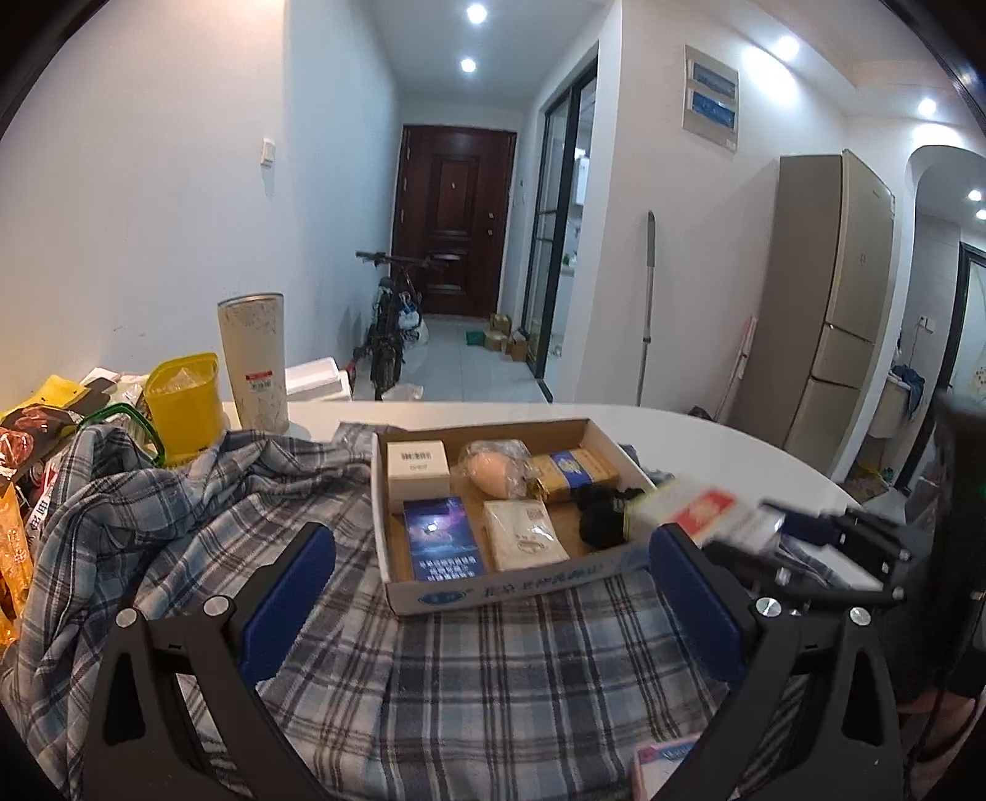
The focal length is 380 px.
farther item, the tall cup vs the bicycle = bicycle
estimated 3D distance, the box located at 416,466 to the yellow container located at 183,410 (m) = 0.291
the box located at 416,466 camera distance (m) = 0.313
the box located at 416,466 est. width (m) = 0.052
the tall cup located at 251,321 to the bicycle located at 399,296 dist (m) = 2.186
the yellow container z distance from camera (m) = 0.323
